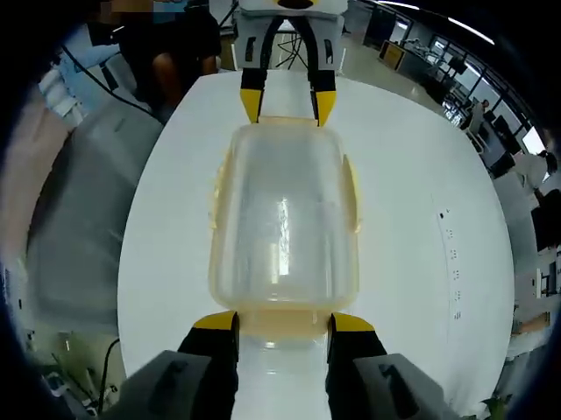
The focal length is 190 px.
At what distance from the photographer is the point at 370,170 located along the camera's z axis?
288 millimetres

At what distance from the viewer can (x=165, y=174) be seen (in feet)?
0.86

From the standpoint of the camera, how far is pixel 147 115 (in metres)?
0.27

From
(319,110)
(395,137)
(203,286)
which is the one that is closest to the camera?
(319,110)

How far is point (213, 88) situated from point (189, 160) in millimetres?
273

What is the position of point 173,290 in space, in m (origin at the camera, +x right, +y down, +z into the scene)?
(-0.141, 0.085, 0.202)

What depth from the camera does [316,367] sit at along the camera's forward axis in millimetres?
179

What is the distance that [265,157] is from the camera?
0.654 ft

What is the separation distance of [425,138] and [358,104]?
0.22 metres

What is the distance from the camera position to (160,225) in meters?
0.23

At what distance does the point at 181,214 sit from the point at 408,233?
353 mm

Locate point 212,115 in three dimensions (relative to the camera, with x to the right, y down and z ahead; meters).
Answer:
(-0.145, -0.232, 0.318)

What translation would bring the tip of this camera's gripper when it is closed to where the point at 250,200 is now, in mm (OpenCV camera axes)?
(-45, -82, 66)

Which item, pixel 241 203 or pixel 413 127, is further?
pixel 413 127

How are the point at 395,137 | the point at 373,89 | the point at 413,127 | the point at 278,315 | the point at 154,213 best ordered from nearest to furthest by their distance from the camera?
the point at 278,315, the point at 154,213, the point at 395,137, the point at 413,127, the point at 373,89

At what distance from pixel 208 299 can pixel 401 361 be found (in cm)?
21.2

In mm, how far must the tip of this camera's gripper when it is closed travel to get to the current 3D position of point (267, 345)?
111

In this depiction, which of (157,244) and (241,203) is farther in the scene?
(157,244)

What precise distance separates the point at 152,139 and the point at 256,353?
0.45m

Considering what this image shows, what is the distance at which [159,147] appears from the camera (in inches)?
11.24

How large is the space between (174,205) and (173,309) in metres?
0.15

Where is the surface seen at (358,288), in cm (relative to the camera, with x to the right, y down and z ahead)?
(9.7, 8.0, 21.1)

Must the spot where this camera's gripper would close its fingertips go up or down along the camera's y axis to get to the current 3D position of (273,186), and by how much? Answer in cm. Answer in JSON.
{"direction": "up", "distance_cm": 9.8}

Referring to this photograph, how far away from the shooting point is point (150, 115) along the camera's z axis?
277mm

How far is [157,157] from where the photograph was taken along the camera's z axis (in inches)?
10.89

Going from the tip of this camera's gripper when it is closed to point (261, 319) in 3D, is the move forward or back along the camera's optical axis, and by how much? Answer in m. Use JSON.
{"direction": "back", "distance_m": 0.020}
